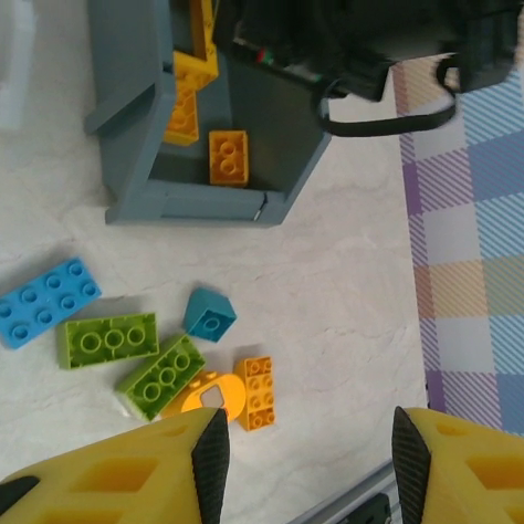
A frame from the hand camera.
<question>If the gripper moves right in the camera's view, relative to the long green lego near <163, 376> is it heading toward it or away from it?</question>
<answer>Away from it</answer>
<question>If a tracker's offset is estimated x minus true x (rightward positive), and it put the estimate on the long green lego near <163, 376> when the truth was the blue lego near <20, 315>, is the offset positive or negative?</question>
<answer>Positive</answer>
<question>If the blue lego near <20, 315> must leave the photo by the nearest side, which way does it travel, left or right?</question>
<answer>Left</answer>
